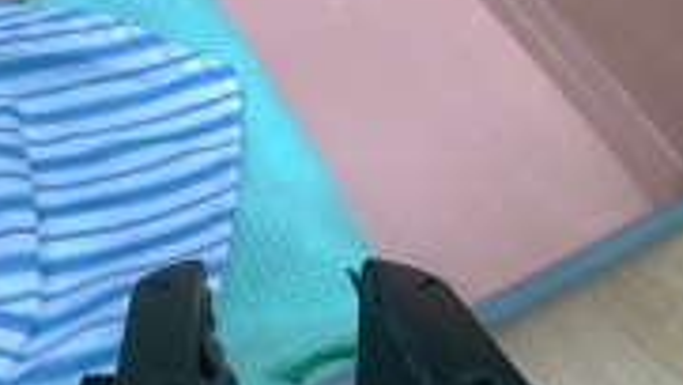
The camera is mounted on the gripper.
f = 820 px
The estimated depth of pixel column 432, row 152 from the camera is 0.267 metres.
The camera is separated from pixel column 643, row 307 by 0.259 metres.
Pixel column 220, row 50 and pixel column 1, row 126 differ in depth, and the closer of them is pixel column 1, row 126.
